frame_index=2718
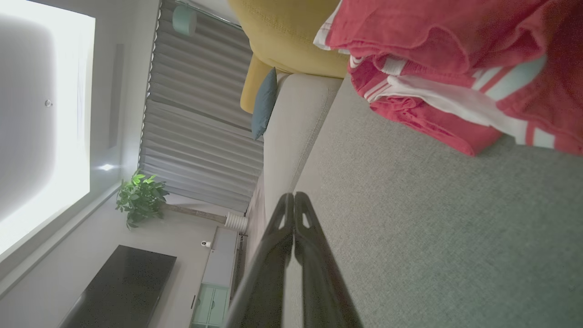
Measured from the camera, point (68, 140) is 2.6m away.
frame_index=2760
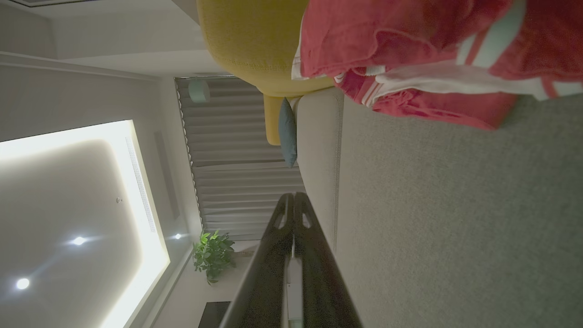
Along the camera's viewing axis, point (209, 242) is 3.6m out.
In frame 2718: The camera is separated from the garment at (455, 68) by 0.1m.
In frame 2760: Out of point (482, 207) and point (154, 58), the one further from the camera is point (154, 58).
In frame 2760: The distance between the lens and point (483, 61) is 0.1m.
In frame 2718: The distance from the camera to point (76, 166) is 2.9m.
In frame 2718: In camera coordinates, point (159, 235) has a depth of 3.2m.
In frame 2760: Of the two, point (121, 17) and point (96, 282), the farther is point (96, 282).
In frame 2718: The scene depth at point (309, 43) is 0.5m.
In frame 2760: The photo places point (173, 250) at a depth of 3.8m.
